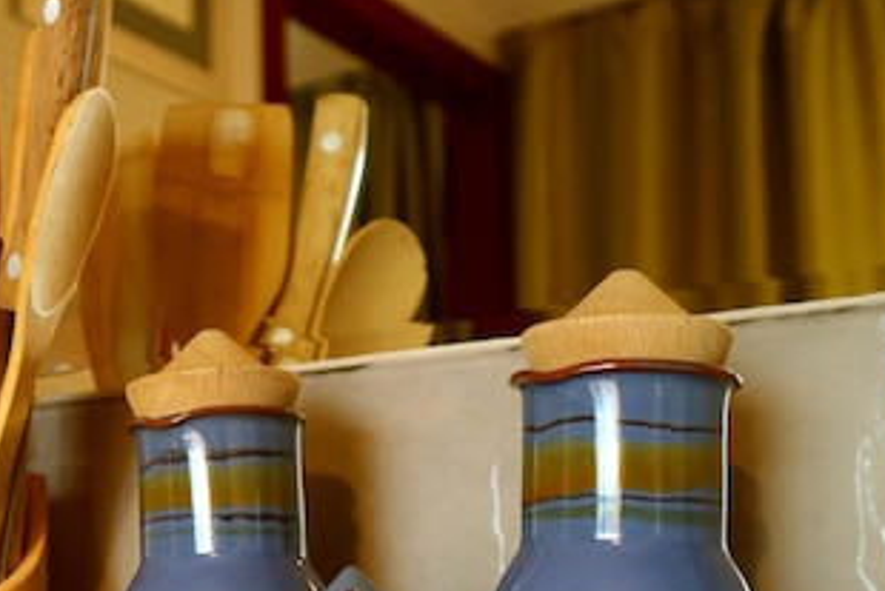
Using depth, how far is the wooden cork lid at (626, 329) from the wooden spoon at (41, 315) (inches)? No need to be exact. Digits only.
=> 10
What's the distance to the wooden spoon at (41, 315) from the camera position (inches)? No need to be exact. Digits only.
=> 32
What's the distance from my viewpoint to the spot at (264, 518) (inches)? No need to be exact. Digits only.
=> 30
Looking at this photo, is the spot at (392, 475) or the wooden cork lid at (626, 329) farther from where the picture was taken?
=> spot at (392, 475)
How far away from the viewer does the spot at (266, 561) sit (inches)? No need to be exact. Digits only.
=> 30
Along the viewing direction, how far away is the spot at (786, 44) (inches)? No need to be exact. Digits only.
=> 32
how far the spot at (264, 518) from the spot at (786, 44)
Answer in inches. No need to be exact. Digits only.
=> 11
